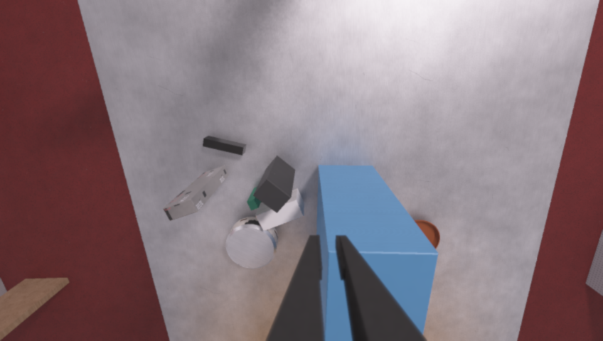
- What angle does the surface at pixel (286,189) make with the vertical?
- approx. 1 degree
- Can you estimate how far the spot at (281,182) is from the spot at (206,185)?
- approx. 10.1 cm
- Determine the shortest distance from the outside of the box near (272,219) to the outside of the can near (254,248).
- approx. 0.5 cm
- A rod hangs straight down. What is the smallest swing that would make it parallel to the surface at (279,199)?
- approx. 90 degrees
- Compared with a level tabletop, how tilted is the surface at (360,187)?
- approx. 90 degrees
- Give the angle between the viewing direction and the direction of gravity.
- approx. 18 degrees
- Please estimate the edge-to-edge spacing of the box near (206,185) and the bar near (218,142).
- approx. 2.9 cm
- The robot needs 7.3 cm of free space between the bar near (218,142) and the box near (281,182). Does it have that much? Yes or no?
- no
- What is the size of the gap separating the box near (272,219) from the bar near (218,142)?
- approx. 8.9 cm
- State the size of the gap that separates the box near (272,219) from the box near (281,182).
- approx. 1.8 cm
